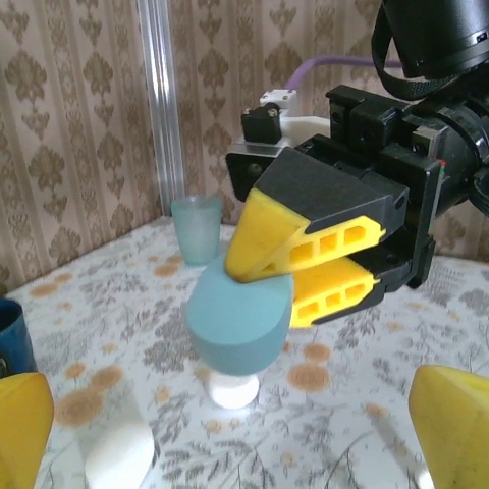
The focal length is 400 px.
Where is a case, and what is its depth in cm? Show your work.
Position in the image: (239, 319)
Opposite edges: (185, 318), (281, 349)
Apparent size = √((281 − 185)² + (349 − 318)²) = 101 px
Physical size ≈ 4.0 cm
Distance = focal length × physical size / apparent size = 400 × 4.0 / 101 = 15.8 cm
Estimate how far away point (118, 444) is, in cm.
29.5
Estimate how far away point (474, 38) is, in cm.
19.2
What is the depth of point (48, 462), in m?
0.314
